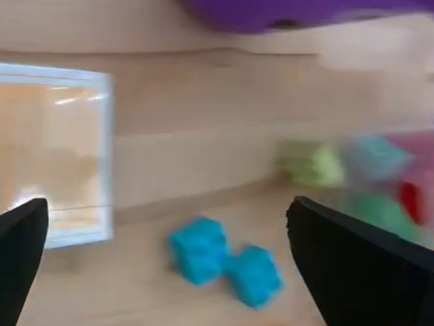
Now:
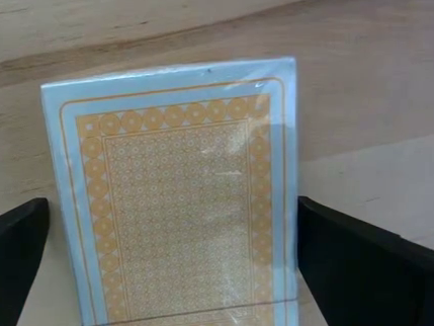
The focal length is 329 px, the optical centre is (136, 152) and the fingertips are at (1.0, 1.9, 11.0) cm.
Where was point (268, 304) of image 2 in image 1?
[94, 207]
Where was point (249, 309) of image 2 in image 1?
[81, 210]
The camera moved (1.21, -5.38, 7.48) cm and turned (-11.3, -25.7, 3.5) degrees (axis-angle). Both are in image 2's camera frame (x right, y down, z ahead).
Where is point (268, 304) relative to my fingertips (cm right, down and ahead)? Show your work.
In image 1: (94, 207)
Lens distortion: small
Without the rotation = (94, 207) rotated by (11.3, 25.7, -3.5) degrees = (247, 139)
Shift in y = 139 - 304 = -165 px
Pixels from centre = 139 - 152 = -13 px
Depth = (focal length * move down - pixels from centre * move ahead) / shift = (329 * (-5.38) - (-13) * 7.48) / (-165) = (-1770.02 - (-97.24)) / (-165) = -1672.78 / (-165) = 10.1 cm
Right of the camera = (x - centre x) * depth / focal length = (268 - 136) * 10.1 / 329 = 4.1 cm
Down from the camera = (y - centre y) * depth / focal length = (304 - 152) * 10.1 / 329 = 4.7 cm
From the fingertips = (right, down, depth) - fingertips = (4.1, 4.7, 10.1) - (1.0, 1.9, 11.0) = (3.1, 2.8, -0.9) cm
If I closed now, would that point be between the fingertips? no
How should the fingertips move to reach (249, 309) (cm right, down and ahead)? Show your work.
In image 1: (81, 210)
Lens distortion: small
Without the rotation = (81, 210) rotated by (11.3, 25.7, -3.5) degrees = (233, 143)
Shift in y = 143 - 309 = -166 px
Pixels from centre = 143 - 152 = -9 px
Depth = (focal length * move down - pixels from centre * move ahead) / shift = (329 * (-5.38) - (-9) * 7.48) / (-166) = (-1770.02 - (-67.32)) / (-166) = -1702.7 / (-166) = 10.3 cm
Right of the camera = (x - centre x) * depth / focal length = (249 - 136) * 10.3 / 329 = 3.5 cm
Down from the camera = (y - centre y) * depth / focal length = (309 - 152) * 10.3 / 329 = 4.9 cm
From the fingertips = (right, down, depth) - fingertips = (3.5, 4.9, 10.3) - (1.0, 1.9, 11.0) = (2.5, 3.0, -0.7) cm
If I closed now, would that point be between the fingertips? no
